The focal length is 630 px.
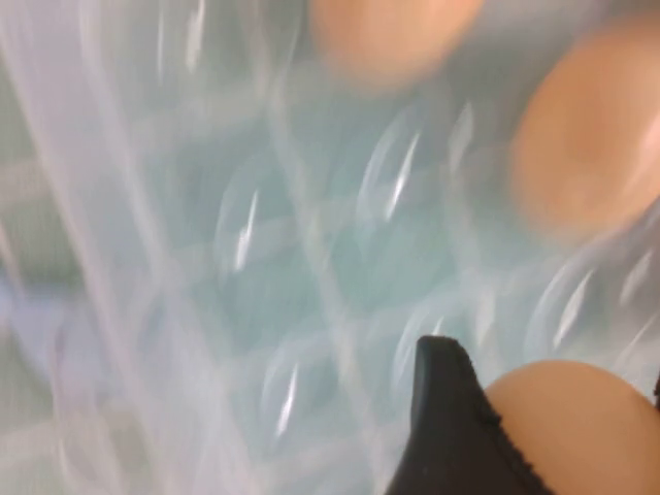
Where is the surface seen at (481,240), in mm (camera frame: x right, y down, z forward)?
(49, -4, 208)

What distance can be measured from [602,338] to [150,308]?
155 mm

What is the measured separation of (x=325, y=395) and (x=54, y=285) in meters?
0.099

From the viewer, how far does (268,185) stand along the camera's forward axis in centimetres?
20.1

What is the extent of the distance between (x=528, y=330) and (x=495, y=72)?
0.087 m

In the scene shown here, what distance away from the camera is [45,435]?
0.735ft

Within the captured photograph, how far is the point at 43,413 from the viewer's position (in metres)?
0.222

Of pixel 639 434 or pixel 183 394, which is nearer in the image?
pixel 639 434

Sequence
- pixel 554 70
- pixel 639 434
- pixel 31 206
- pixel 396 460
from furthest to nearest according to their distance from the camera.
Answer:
pixel 396 460, pixel 31 206, pixel 554 70, pixel 639 434

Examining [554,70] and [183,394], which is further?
[183,394]

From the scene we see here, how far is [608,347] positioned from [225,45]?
0.532ft

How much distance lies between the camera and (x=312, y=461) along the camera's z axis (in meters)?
0.227

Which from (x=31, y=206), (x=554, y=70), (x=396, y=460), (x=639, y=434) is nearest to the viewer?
(x=639, y=434)

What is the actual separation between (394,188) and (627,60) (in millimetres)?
74

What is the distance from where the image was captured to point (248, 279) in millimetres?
209

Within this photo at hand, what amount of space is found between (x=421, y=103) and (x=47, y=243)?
0.422 ft

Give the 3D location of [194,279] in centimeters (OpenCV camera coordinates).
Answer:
(-4.6, 0.9, 20.9)

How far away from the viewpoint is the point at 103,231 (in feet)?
0.677

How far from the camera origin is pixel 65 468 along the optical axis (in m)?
0.227

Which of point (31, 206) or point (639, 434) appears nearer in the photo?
point (639, 434)

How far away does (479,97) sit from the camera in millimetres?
194

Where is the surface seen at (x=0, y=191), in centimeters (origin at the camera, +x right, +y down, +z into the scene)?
(-10.6, -2.0, 20.2)

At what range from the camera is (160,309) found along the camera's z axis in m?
0.213
